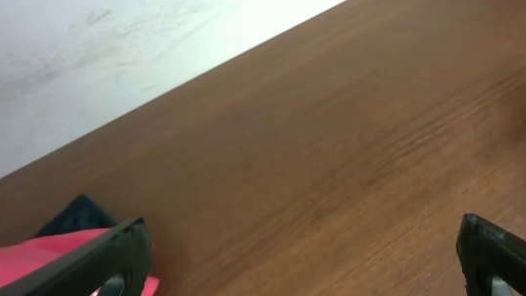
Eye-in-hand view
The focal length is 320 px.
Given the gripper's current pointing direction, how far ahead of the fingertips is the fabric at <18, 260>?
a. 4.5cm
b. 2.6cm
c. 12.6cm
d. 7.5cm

c

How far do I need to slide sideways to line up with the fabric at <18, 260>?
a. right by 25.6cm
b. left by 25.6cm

b

